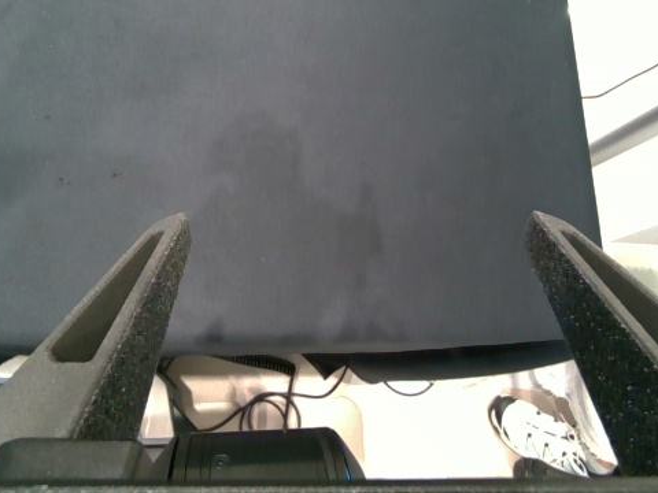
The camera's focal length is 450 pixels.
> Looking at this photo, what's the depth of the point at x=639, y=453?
8.1 cm
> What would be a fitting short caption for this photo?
Gripper over a bare dark surface
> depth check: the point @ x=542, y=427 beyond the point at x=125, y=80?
yes
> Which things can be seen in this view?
Gripper fingers, dark flat surface, black cables, white sneaker
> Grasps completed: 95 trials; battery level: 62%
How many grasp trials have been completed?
95 trials
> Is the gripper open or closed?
The gripper is open.
